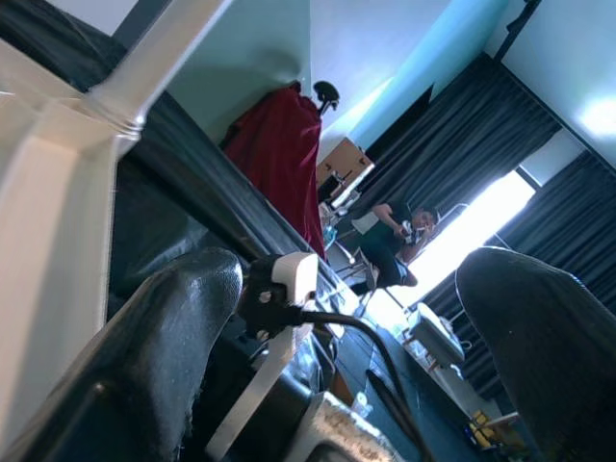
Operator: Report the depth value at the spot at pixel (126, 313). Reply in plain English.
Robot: The distance between the camera and the spot at pixel (126, 313) comes out to 2.7 inches.
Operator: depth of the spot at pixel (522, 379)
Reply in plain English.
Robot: The range from the camera to the spot at pixel (522, 379) is 3.1 inches.
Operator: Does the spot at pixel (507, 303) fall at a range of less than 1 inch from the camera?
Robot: no
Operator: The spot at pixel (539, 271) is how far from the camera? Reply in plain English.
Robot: In camera coordinates, the spot at pixel (539, 271) has a depth of 3.1 inches.
